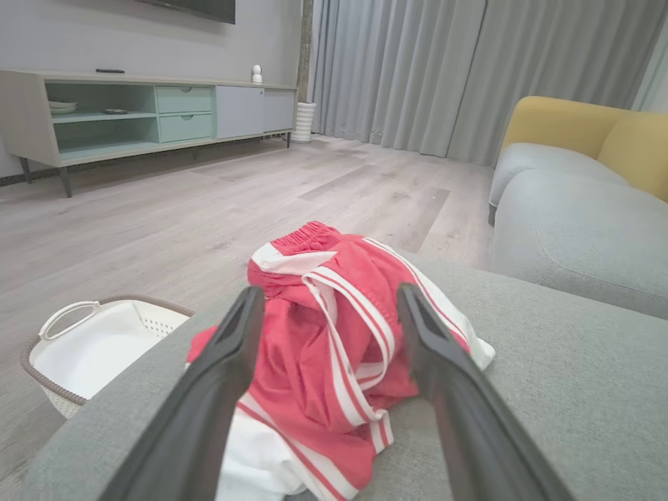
Q: Please tell me the depth of the spot at pixel column 112, row 18 as seen from the camera.
A: Around 70.6 in.
Q: What's the depth of the spot at pixel column 95, row 205 in this frame?
A: Around 58.0 in.
Q: Next, the distance between the spot at pixel column 618, row 403 and the spot at pixel column 95, row 205.
A: Around 70.6 in.
Q: Between the spot at pixel column 660, row 275 and the spot at pixel column 327, row 353, what's closest to the camera?
A: The spot at pixel column 327, row 353.
Q: camera to the spot at pixel column 289, row 329 distance pls
A: Around 9.0 in.
Q: Give me the range from the camera to the spot at pixel column 618, row 403.
A: Around 10.5 in.
Q: Can you tell how far the spot at pixel column 250, row 120 is from the camera?
A: Around 98.7 in.
